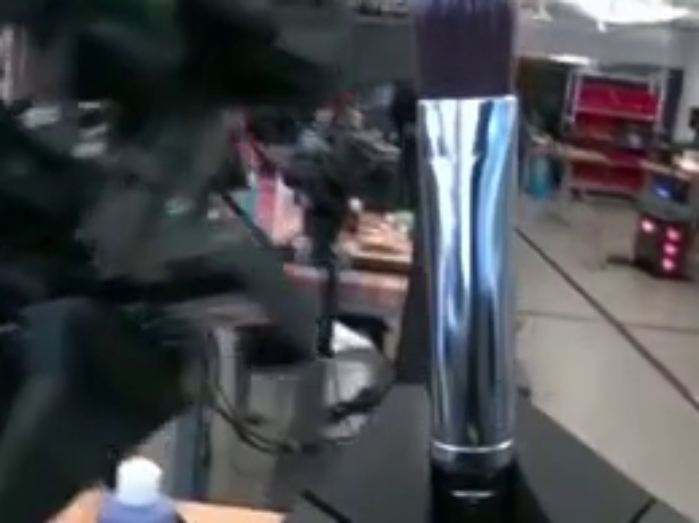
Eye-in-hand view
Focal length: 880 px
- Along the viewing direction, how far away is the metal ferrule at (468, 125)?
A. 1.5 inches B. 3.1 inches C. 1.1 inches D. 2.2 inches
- B
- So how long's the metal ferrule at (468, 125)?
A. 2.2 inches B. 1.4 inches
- B
